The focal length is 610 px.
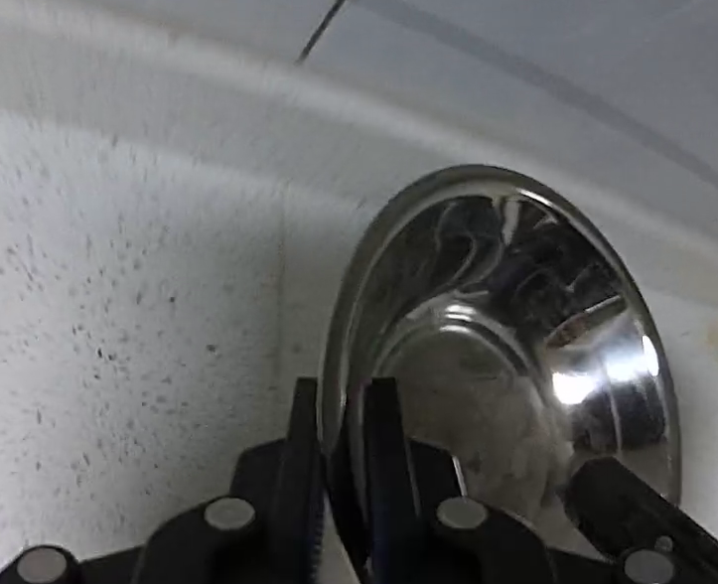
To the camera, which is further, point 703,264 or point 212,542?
point 703,264

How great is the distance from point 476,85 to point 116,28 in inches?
5.32

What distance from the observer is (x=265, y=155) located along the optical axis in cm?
23.9

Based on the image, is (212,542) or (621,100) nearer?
(212,542)

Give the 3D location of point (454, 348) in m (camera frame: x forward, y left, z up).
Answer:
(0.179, -0.028, -0.017)

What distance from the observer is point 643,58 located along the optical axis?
206mm

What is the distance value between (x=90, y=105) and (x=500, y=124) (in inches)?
6.46

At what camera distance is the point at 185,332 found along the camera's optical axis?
0.694 feet

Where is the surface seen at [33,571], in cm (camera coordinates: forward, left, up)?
(6.8, 4.3, -3.9)

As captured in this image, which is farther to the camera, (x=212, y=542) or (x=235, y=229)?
(x=235, y=229)

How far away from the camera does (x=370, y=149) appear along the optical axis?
0.239 meters

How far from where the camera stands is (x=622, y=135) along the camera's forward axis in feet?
0.809

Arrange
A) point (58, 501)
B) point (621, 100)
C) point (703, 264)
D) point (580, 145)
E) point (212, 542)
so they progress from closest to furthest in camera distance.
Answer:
1. point (212, 542)
2. point (58, 501)
3. point (621, 100)
4. point (580, 145)
5. point (703, 264)

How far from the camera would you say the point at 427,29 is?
199 mm

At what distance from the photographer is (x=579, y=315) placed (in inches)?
7.45

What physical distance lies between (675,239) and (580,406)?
0.570ft

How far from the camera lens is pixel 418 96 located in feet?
0.754

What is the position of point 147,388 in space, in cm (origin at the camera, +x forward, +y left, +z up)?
(19.8, 7.1, -3.4)

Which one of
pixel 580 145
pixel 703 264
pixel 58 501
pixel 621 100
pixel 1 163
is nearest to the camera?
pixel 58 501

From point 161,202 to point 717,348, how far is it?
0.371 m

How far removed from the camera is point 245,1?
7.38 inches

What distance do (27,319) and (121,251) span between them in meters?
0.044

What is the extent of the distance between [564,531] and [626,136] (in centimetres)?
17.0
